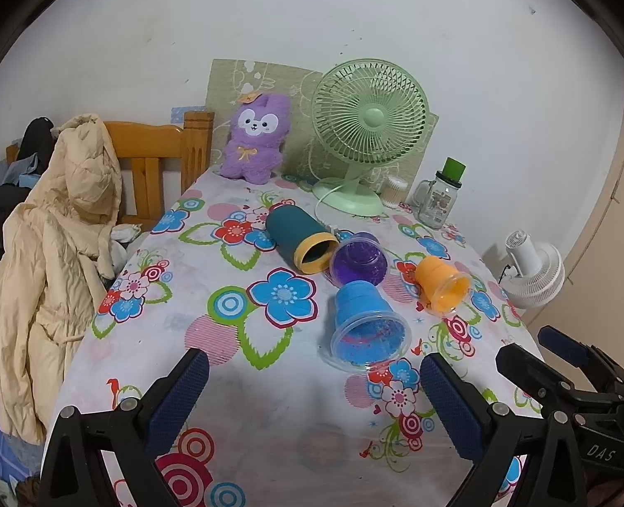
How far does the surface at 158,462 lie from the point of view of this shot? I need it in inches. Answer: 4.7 inches.
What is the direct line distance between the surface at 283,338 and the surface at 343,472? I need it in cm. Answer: 14.9 centimeters.
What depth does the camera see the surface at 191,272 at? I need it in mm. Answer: 297 millimeters.
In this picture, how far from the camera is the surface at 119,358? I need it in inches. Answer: 7.0 inches.
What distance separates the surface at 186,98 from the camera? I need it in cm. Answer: 50.6 centimeters.
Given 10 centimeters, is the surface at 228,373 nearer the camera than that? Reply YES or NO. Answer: NO.
